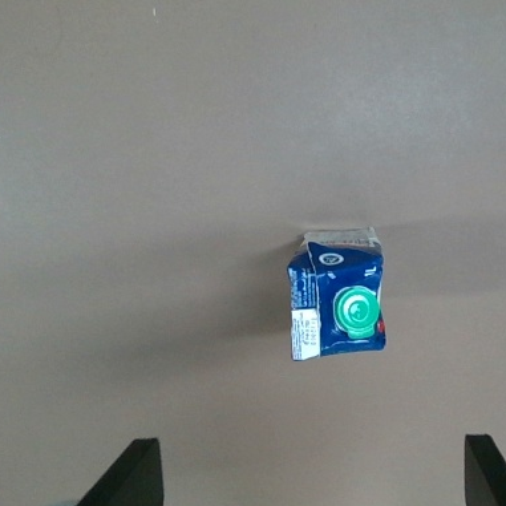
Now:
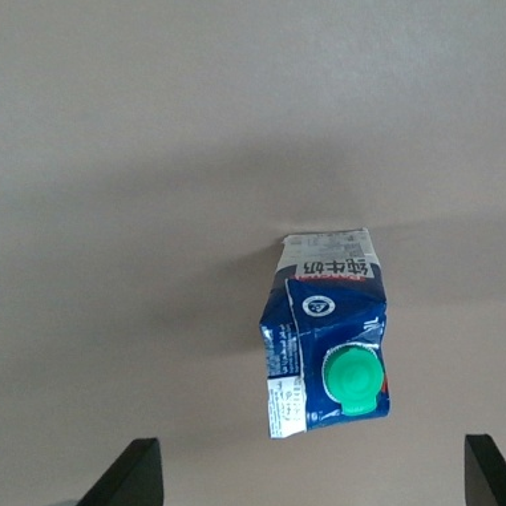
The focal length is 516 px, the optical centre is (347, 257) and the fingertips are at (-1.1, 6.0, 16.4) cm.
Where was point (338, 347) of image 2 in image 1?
[345, 288]
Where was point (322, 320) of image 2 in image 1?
[333, 267]
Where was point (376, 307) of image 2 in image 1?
[375, 260]
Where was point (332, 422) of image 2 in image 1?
[340, 350]
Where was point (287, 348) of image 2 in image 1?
[307, 286]
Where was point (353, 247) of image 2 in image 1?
[361, 236]
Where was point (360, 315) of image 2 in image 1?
[362, 265]
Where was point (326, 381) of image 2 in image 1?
[335, 313]
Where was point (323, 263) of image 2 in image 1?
[335, 241]
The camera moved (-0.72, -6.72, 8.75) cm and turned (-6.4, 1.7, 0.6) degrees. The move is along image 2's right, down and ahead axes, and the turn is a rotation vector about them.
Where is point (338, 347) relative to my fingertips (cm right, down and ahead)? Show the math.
Same point in image 1: (345, 288)
Lens distortion: small
Without the rotation = (345, 288) rotated by (6.4, -1.7, -0.6) degrees = (330, 230)
Disparity in y = 230 − 347 = -117 px
Pixels from centre = 230 − 257 = -27 px
Depth = (focal length × move down − pixels from centre × move ahead) ÷ disparity = (516 × (-6.72) − (-27) × 8.75) ÷ (-117) = (-3467.52 − (-236.25)) ÷ (-117) = -3231.27 ÷ (-117) = 27.6 cm
Right of the camera = (x − centre x) × depth ÷ focal length = (338 − 347) × 27.6 ÷ 516 = -0.5 cm
Down from the camera = (y − centre y) × depth ÷ focal length = (347 − 257) × 27.6 ÷ 516 = 4.8 cm
From the fingertips = (right, down, depth) − fingertips = (-0.5, 4.8, 27.6) − (-1.1, 6.0, 16.4) = (0.6, -1.2, 11.2) cm
Would the fingertips close on that exact spot? no
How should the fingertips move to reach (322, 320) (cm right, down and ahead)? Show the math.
Same point in image 1: (333, 267)
Lens distortion: small
Without the rotation = (333, 267) rotated by (6.4, -1.7, -0.6) degrees = (317, 209)
Disparity in y = 209 − 320 = -111 px
Pixels from centre = 209 − 257 = -48 px
Depth = (focal length × move down − pixels from centre × move ahead) ÷ disparity = (516 × (-6.72) − (-48) × 8.75) ÷ (-111) = (-3467.52 − (-420)) ÷ (-111) = -3047.52 ÷ (-111) = 27.5 cm
Right of the camera = (x − centre x) × depth ÷ focal length = (322 − 347) × 27.5 ÷ 516 = -1.3 cm
Down from the camera = (y − centre y) × depth ÷ focal length = (320 − 257) × 27.5 ÷ 516 = 3.4 cm
From the fingertips = (right, down, depth) − fingertips = (-1.3, 3.4, 27.5) − (-1.1, 6.0, 16.4) = (-0.2, -2.6, 11.1) cm
Would the fingertips close on that exact spot? no
